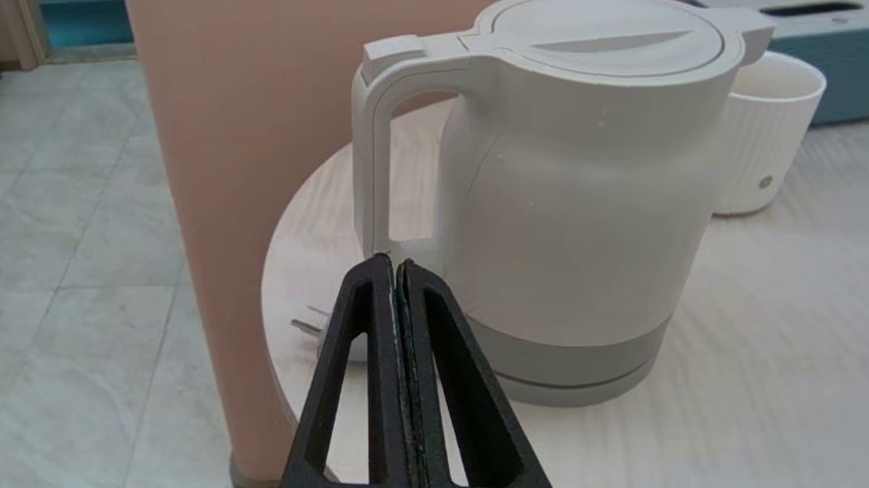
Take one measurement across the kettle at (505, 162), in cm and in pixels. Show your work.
Actual size ~ 18.4 cm
Edge pixels: (353, 113), (704, 227)
Size in pixels = sqrt((704 - 353)**2 + (227 - 113)**2) = 369 px
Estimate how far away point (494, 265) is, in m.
0.351
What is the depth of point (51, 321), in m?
1.604
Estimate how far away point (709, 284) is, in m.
0.467
